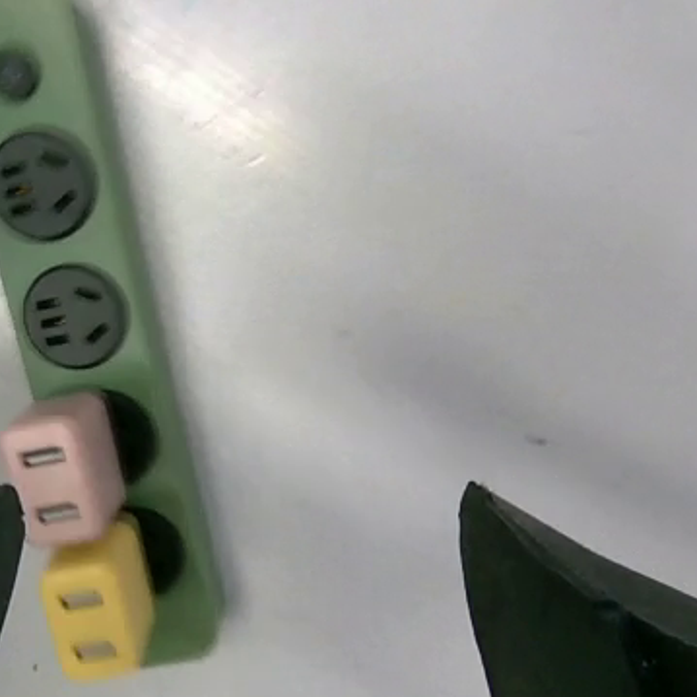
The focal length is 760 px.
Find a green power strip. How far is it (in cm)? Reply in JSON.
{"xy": [18, 45], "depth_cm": 23.0}
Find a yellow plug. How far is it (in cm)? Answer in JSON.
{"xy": [96, 585], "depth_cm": 22.4}
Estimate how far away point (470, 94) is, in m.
0.258
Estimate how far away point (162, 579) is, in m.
0.276
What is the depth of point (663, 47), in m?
0.252
